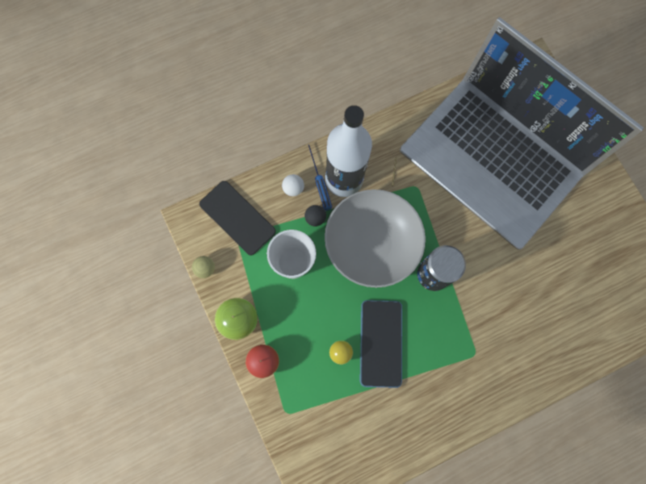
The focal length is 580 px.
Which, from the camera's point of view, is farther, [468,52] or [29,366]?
[468,52]

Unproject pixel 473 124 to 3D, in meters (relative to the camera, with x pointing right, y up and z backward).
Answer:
(0.307, 0.240, -1.175)

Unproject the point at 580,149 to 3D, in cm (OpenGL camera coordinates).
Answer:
(49.5, 17.7, -110.5)

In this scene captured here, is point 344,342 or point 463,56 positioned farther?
point 463,56

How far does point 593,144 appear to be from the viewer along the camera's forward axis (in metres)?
1.07

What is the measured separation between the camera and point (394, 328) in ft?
3.57

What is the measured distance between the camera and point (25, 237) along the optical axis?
189.9 cm

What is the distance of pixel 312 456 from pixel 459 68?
1.51 metres

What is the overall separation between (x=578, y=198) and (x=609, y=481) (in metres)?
1.08

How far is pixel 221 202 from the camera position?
3.725 ft

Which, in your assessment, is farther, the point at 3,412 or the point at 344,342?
the point at 3,412

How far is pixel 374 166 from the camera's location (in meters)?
1.17

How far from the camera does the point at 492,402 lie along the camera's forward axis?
1.07m

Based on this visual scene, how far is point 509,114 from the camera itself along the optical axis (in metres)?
1.17

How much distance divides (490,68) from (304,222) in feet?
1.54

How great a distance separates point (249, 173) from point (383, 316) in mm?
390

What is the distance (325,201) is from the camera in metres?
1.13
